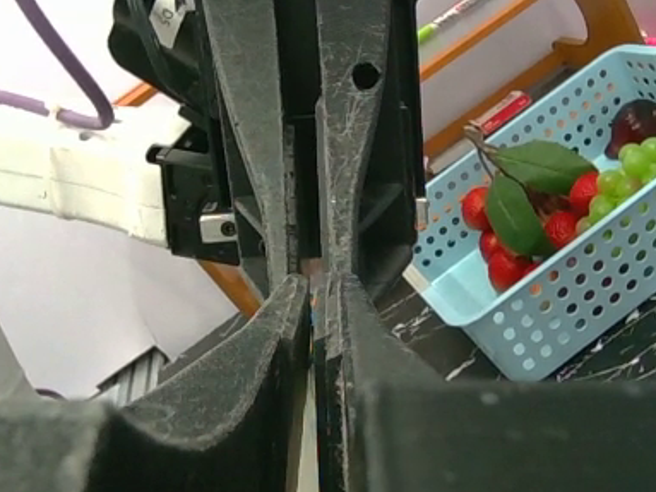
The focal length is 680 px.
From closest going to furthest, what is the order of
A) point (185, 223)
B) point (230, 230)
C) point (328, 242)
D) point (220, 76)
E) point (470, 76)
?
1. point (328, 242)
2. point (220, 76)
3. point (230, 230)
4. point (185, 223)
5. point (470, 76)

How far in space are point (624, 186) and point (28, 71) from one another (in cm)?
63.2

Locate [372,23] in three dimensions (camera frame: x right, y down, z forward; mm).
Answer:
(13, -64, 190)

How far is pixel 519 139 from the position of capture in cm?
61.4

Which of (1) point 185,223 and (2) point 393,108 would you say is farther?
(1) point 185,223

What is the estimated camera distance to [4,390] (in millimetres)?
518

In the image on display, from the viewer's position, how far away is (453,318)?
439mm

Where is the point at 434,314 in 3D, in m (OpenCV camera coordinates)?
(0.095, 0.060, 0.602)

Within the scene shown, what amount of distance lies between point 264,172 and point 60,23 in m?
0.651

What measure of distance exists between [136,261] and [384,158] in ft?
2.295

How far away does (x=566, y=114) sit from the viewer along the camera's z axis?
614mm

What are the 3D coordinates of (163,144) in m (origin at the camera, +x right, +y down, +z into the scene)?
(-0.080, -0.050, 0.331)

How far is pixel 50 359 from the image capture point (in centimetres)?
88.6

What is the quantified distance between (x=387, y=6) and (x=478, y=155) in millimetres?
389

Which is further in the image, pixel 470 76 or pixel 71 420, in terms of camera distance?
pixel 470 76

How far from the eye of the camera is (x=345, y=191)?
0.173m

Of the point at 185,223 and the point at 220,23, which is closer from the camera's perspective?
the point at 220,23

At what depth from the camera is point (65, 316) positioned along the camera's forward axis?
0.867 meters

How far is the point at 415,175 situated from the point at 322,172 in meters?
0.057

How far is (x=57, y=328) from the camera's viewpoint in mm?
872

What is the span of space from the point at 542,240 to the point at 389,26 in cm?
34.1

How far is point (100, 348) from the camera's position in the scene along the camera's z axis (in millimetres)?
892

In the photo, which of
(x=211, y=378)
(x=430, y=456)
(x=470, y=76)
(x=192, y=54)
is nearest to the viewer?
(x=430, y=456)
